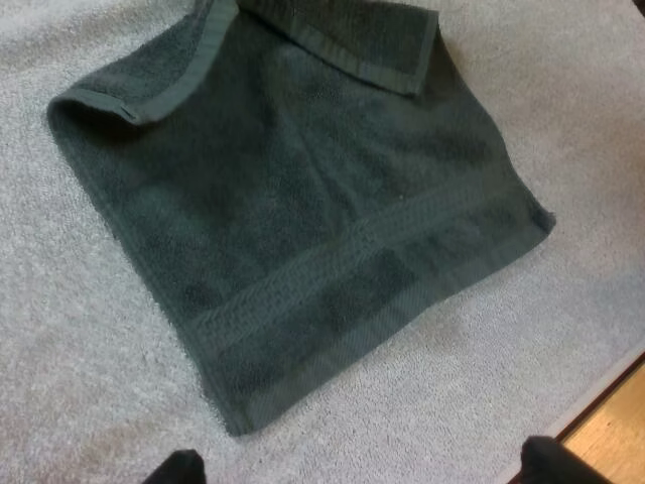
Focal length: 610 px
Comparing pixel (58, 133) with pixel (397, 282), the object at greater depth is pixel (397, 282).
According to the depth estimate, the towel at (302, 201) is 35.5 centimetres from the camera.
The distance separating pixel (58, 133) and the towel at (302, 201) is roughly 13.1 centimetres.
